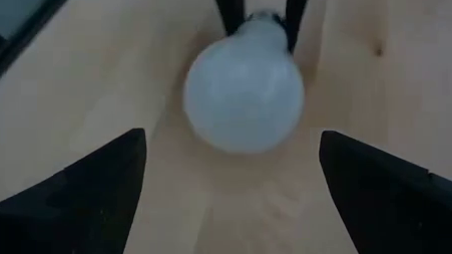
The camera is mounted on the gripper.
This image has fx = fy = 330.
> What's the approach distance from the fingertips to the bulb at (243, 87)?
0.039 m
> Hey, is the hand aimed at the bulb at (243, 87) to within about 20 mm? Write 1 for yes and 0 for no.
1
